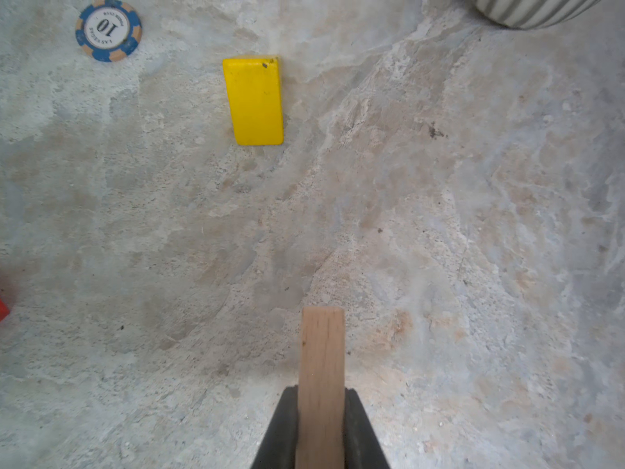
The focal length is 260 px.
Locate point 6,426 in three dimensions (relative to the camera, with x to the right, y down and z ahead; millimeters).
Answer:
(-165, 97, 136)

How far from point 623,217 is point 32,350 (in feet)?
1.181

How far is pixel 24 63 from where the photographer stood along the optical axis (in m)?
0.175

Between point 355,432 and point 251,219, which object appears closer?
point 355,432

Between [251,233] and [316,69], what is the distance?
110 millimetres

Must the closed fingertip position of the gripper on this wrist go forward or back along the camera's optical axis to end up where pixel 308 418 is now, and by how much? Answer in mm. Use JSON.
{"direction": "back", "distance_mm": 19}

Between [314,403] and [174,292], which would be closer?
[314,403]

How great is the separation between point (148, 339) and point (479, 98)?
0.248 meters

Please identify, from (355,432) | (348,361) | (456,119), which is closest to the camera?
(355,432)

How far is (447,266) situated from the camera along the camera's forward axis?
0.514 ft

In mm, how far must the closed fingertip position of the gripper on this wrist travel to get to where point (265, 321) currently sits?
65

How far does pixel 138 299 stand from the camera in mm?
150

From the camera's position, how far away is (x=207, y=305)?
15.0 centimetres

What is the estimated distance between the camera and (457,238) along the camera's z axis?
0.160 metres

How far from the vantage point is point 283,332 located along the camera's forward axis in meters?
0.148

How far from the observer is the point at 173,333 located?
0.147 metres

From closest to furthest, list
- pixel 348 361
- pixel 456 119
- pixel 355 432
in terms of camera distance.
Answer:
pixel 355 432
pixel 348 361
pixel 456 119

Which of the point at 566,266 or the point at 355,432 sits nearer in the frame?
the point at 355,432

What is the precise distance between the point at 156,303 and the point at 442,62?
23.0cm

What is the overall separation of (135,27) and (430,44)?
0.636 feet

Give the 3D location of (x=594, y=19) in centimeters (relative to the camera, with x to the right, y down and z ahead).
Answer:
(19.5, -13.8, 18.9)

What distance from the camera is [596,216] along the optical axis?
6.47 inches

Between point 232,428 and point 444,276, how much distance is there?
14.5 centimetres

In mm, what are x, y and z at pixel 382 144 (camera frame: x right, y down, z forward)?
(44, -52, 170)

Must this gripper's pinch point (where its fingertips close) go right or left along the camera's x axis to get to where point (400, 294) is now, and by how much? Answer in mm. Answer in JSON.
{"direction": "right", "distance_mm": 52}

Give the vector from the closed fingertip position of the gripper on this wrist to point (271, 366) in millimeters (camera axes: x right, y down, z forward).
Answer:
(-23, 14, 54)

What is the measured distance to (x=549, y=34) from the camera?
187 mm
